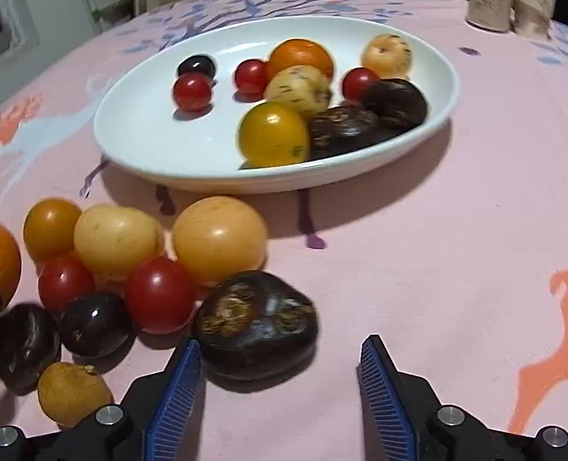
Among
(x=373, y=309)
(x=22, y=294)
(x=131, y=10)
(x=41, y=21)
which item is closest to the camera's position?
(x=373, y=309)

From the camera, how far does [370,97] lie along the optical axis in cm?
19.6

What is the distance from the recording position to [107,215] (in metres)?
0.149

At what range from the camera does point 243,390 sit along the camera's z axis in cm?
12.8

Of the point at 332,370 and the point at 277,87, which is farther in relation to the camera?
the point at 277,87

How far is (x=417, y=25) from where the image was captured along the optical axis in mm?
412

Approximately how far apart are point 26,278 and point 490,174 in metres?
0.280

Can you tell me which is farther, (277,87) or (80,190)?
(80,190)

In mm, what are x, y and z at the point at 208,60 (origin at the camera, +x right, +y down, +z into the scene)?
(-62, -140, 279)

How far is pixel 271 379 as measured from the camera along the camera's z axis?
130mm

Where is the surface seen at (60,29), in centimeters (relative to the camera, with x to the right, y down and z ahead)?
(-89.8, -83.0, 114.7)

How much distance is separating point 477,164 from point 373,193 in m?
0.074

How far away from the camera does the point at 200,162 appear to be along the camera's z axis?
219 millimetres

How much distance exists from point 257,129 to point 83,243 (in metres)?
0.099

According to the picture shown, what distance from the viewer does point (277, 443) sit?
0.370 ft

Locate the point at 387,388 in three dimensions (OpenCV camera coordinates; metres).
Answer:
(0.028, 0.042, 0.090)

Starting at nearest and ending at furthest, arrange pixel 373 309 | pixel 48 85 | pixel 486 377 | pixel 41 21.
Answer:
pixel 486 377, pixel 373 309, pixel 48 85, pixel 41 21

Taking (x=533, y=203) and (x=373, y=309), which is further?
(x=533, y=203)

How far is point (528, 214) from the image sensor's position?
0.172 m

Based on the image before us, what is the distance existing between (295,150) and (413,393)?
12.7 cm

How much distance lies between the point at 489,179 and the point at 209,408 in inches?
7.46

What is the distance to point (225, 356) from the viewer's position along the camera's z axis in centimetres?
11.9

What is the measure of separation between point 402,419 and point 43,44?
1.619 metres
